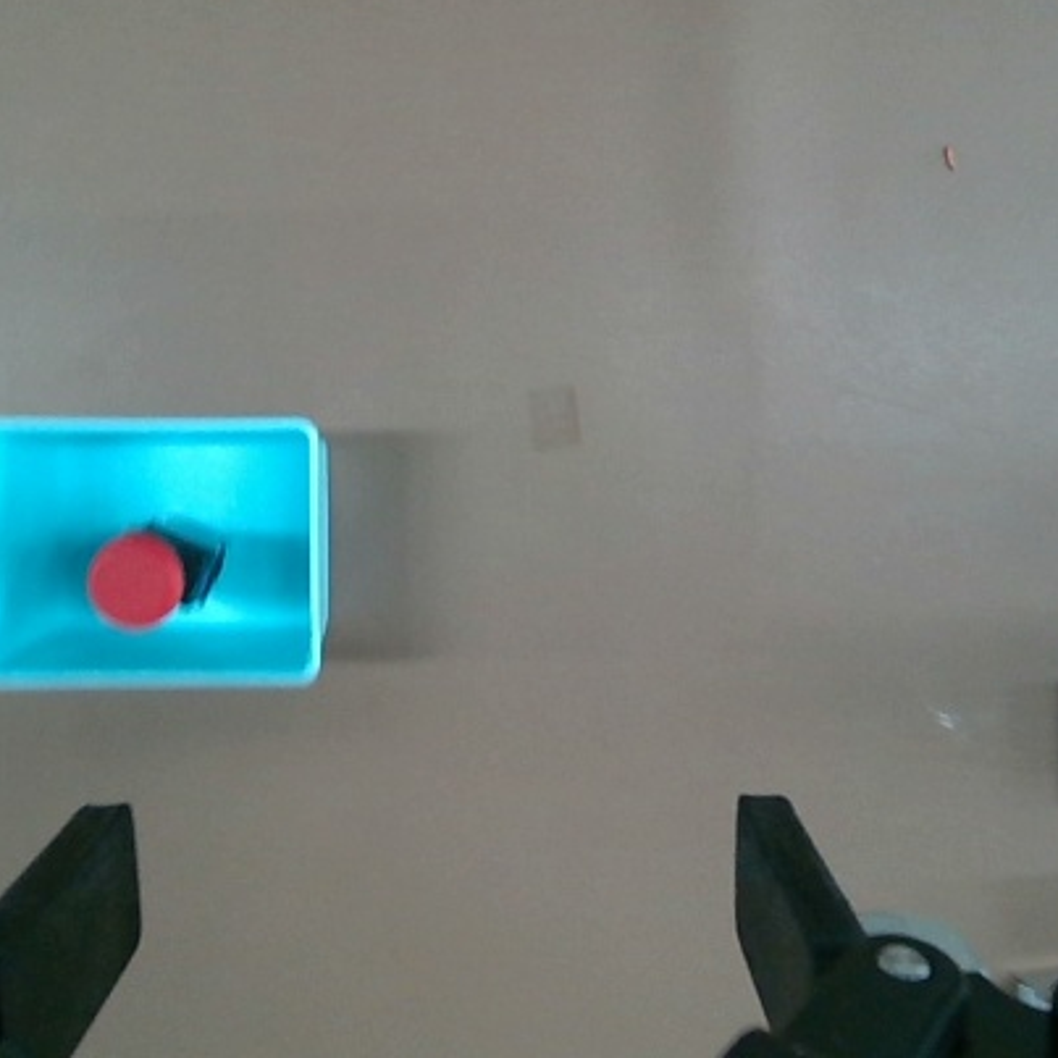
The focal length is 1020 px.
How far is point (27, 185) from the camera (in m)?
0.479
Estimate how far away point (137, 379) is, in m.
0.484
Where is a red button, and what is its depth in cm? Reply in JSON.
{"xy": [135, 584], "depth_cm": 40.7}
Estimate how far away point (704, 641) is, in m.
0.495
